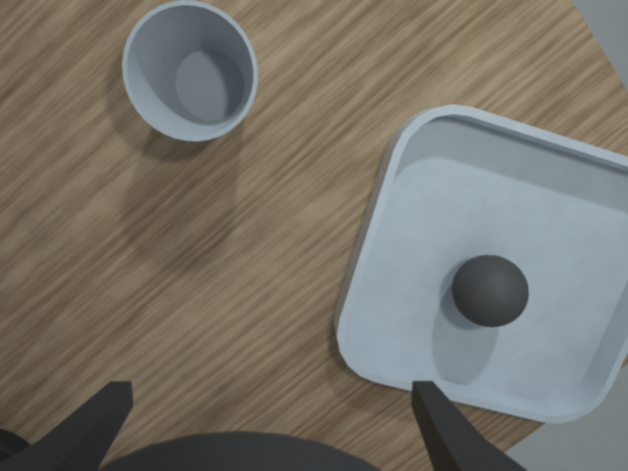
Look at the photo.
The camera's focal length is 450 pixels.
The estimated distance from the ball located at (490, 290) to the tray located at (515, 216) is 9.1 cm.
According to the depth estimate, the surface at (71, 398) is 43.1 cm from the camera.
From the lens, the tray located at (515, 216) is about 41.4 cm away.
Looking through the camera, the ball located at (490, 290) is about 36.4 cm away.
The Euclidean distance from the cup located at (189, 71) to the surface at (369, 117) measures 15.6 cm.
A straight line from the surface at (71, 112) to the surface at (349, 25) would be 24.4 cm long.
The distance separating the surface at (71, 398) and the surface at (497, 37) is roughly 51.2 cm.
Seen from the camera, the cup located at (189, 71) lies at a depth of 37.0 cm.
